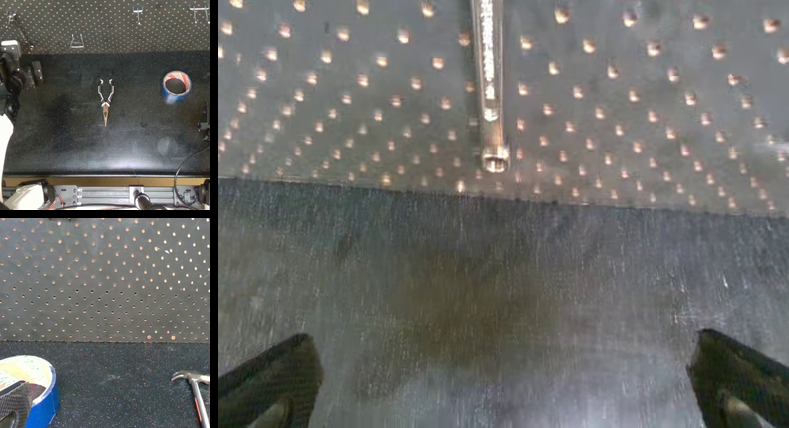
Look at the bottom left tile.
<question>gripper to the hammer at <197, 389> move?? left right up down fwd back</question>
<answer>right by 11.4 cm / down by 14.5 cm / forward by 13.2 cm</answer>
